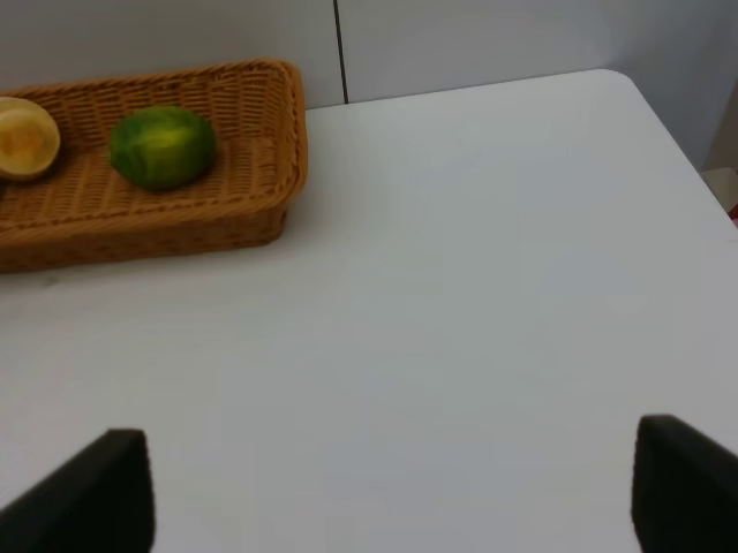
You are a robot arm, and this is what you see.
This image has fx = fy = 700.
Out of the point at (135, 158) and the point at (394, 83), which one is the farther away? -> point at (394, 83)
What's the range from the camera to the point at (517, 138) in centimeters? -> 61.5
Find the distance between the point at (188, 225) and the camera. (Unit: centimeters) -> 48.7
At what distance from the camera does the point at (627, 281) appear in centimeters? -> 49.4
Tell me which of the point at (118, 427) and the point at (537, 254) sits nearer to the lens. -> point at (118, 427)
